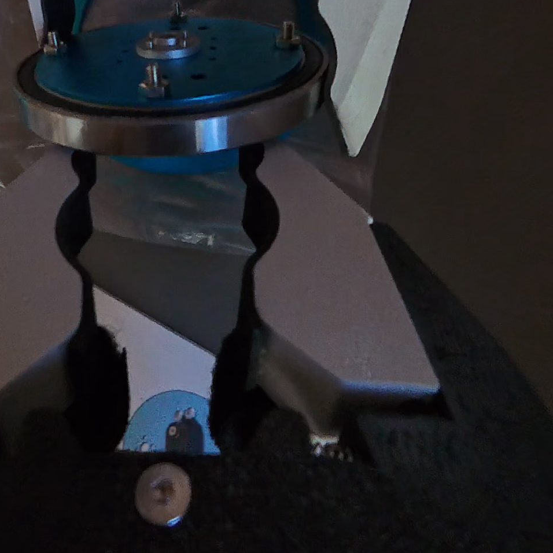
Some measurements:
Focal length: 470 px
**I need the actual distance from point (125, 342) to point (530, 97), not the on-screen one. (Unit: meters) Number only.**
0.167

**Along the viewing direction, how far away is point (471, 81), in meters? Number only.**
0.175

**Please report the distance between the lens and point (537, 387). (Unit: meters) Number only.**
0.178

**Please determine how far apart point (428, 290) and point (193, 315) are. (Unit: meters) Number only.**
0.101

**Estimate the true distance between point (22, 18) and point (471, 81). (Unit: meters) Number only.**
0.180

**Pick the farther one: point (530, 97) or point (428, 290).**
point (530, 97)

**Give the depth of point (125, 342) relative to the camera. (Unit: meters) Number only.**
0.171

